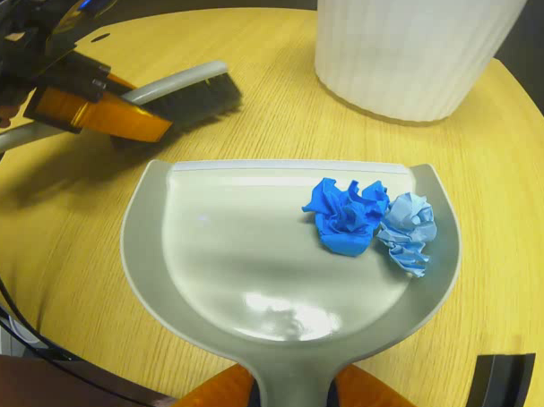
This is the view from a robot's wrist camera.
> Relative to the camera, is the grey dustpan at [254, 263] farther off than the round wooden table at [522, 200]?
No
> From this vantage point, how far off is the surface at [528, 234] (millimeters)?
Approximately 191 mm
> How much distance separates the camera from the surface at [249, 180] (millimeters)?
Approximately 197 mm
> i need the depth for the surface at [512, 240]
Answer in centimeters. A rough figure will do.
Approximately 19 cm
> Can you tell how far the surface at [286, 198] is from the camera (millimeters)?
Approximately 191 mm
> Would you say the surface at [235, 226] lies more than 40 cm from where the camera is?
No
